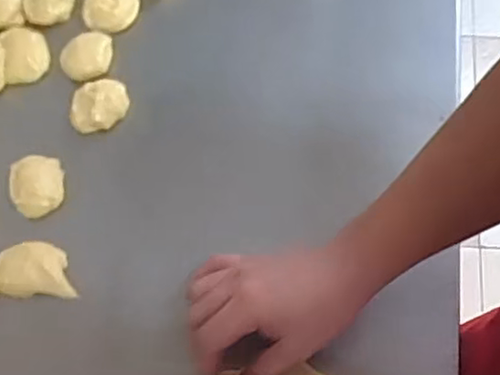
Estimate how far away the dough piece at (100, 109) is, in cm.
58.3
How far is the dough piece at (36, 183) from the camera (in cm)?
55.8
